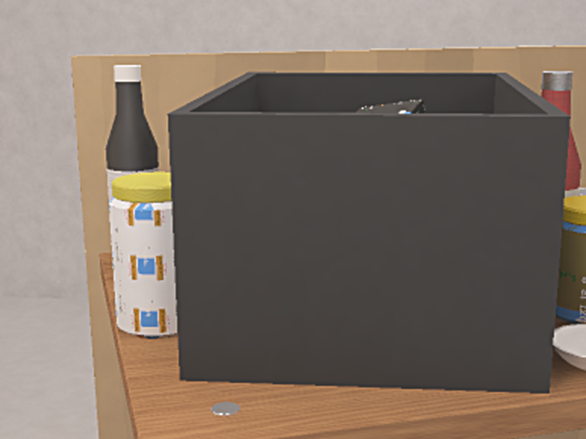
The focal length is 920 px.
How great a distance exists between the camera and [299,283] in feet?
2.373

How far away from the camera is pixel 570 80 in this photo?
0.919 metres

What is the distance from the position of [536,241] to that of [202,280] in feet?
0.862

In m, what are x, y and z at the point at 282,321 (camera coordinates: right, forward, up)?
(-0.009, 0.732, -0.082)

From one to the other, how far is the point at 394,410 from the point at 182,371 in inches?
7.07

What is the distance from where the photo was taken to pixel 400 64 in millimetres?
1512

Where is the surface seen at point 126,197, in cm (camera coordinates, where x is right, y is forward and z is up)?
(-14.9, 82.0, 1.9)

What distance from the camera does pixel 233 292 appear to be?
0.731 metres

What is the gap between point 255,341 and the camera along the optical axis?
73.9 centimetres

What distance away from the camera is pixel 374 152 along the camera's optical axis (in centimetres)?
69.3

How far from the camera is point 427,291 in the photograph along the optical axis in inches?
28.09

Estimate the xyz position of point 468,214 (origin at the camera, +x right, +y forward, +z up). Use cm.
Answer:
(13.4, 69.6, 0.4)

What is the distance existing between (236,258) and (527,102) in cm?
28.9

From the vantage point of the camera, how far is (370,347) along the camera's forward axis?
28.72 inches

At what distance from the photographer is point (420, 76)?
41.58 inches
